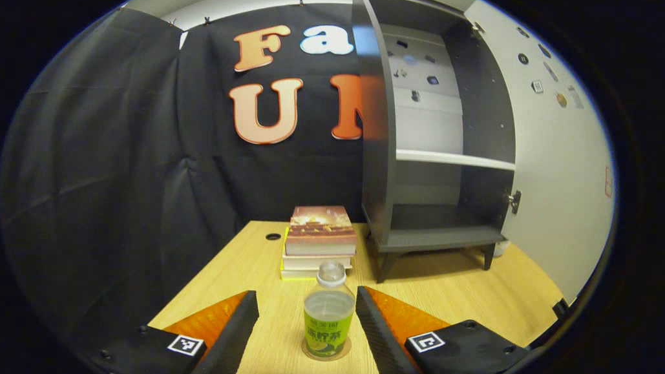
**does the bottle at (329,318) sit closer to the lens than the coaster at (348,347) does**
Yep.

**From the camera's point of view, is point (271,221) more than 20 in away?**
Yep.

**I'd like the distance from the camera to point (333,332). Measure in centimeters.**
About 19.3 cm.

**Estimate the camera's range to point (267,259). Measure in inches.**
About 20.8 in.

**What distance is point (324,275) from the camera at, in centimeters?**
About 20.4 cm.

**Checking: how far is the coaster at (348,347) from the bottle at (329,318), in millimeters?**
About 154 mm.

